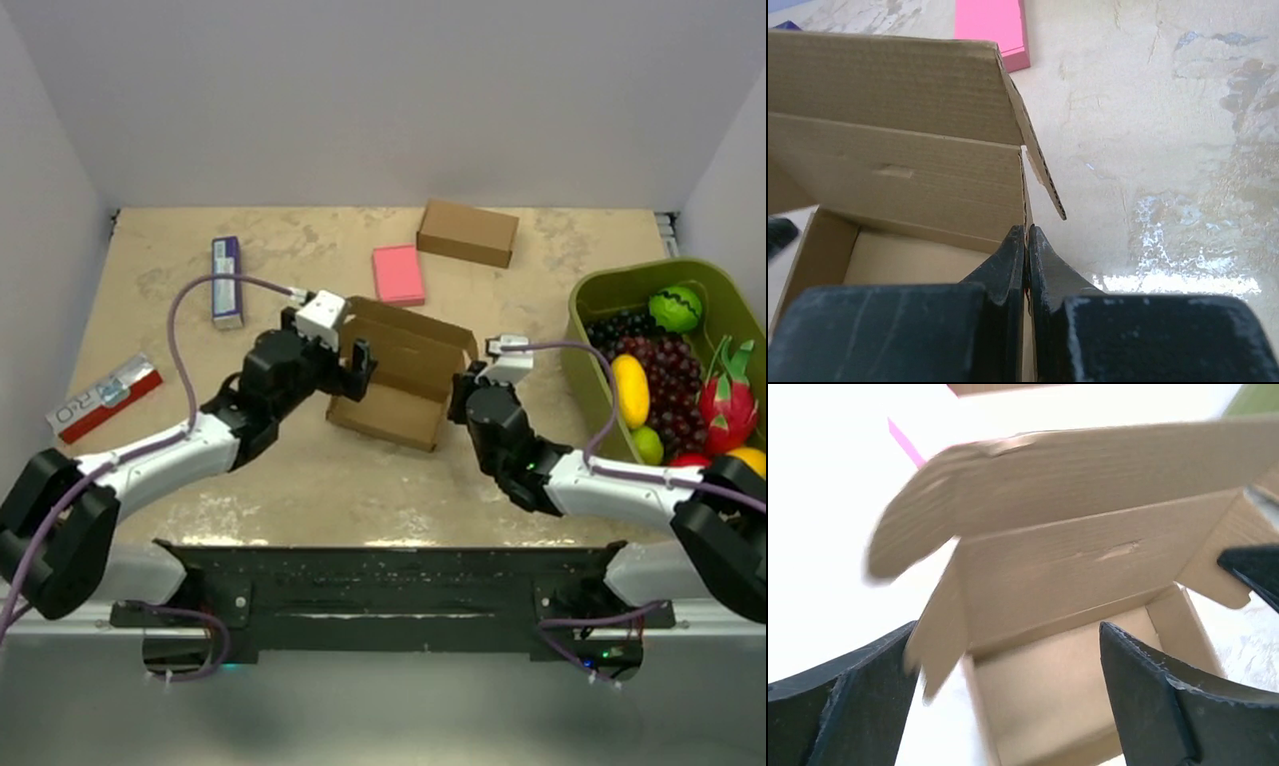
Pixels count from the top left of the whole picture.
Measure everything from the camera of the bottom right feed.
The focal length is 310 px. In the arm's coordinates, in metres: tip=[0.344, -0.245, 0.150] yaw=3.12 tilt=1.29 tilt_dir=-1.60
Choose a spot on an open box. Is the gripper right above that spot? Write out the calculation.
Open box: pixel (1072, 566)
Going straight down, the gripper lands at: (1008, 672)
Offset right in the image ~ 0.033 m
Offset up in the image ~ 0.040 m
Image right, in the arm's axes = (cos(yaw), sin(yaw)) = (cos(3.12), sin(3.12)) = (-1.000, 0.022)
Image up, in the arm's axes = (-sin(yaw), cos(yaw)) = (-0.022, -1.000)
Move = offset right * image right + offset up * image up = 0.033 * (-1.000, 0.022) + 0.040 * (-0.022, -1.000) = (-0.034, -0.039) m
Goal = tip + move = (0.344, -0.245) + (-0.034, -0.039) = (0.310, -0.284) m
Length of the move = sqrt((-0.034)**2 + (-0.039)**2) = 0.052 m
Lined up (within 0.02 m)? 0.052 >= 0.02, so no
